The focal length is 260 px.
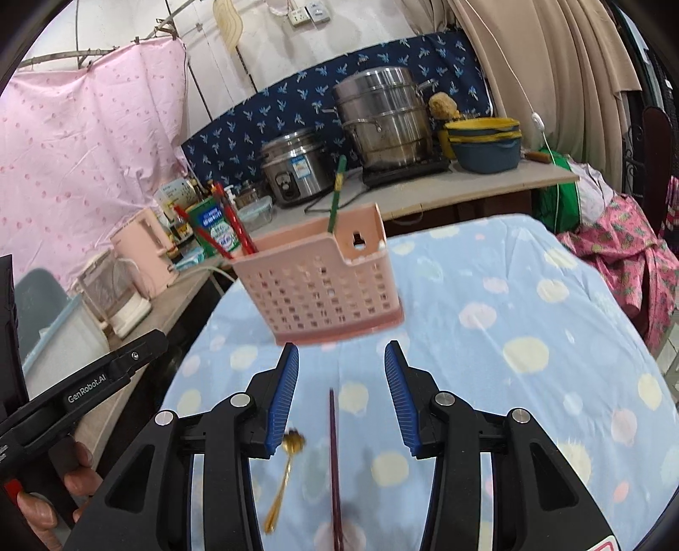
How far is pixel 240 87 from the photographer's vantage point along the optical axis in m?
0.951

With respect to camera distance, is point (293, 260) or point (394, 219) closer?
point (293, 260)

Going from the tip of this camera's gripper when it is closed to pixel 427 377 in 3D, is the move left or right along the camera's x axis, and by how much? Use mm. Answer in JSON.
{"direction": "right", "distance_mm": 31}

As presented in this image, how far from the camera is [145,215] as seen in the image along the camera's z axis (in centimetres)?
58.1

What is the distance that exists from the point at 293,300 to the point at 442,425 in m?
0.264

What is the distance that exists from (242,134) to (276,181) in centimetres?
42.9

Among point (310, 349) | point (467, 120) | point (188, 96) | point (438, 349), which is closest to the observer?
point (438, 349)

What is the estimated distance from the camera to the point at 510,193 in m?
0.617

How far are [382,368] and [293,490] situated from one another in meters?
0.164

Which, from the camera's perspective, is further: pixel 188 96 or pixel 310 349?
pixel 188 96

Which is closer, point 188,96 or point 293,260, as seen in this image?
point 293,260

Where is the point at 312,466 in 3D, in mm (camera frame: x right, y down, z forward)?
(-28, 176, 210)

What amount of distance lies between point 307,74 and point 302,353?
109.4cm

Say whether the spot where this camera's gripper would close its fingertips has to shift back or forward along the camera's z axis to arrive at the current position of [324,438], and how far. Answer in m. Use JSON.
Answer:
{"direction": "forward", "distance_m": 0.103}

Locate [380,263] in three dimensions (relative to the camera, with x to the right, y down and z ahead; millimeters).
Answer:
(43, -23, 288)

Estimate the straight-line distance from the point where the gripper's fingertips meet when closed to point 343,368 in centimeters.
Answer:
18.1

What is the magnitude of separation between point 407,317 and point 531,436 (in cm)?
28.3

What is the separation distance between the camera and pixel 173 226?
0.949 metres

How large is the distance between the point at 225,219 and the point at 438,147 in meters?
0.786

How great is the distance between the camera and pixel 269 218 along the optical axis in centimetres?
87.3

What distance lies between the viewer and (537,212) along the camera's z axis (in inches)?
26.14

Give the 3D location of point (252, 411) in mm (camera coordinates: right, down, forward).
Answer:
(-28, 40, 73)

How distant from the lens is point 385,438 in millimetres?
214

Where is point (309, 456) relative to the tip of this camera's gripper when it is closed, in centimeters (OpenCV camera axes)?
(-3.3, 13.4, 9.1)

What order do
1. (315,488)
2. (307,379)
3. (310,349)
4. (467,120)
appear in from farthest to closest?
(467,120), (310,349), (307,379), (315,488)

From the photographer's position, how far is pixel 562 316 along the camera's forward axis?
0.233 metres

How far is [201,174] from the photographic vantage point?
114.1 centimetres
